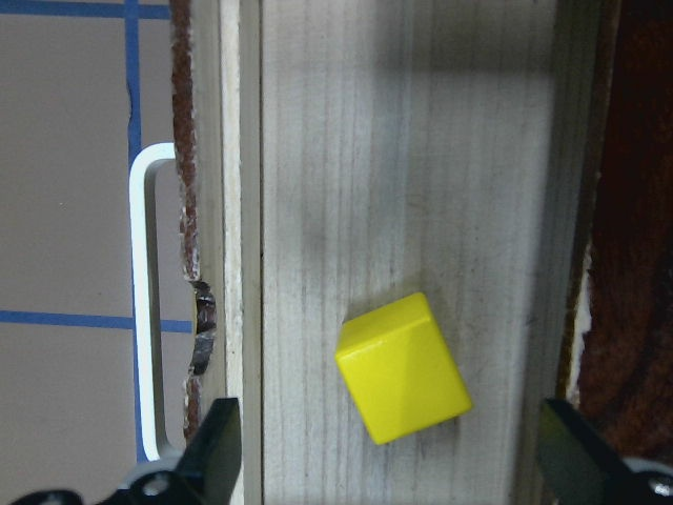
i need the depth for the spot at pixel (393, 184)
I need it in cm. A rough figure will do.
approx. 25 cm

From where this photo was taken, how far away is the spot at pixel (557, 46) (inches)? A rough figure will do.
approx. 9 in

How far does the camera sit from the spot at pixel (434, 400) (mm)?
approx. 211 mm

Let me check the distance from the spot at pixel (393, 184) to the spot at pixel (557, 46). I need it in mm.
approx. 100 mm

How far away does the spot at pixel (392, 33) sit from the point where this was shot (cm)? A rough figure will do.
approx. 24 cm

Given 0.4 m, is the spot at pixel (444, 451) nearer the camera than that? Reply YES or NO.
YES

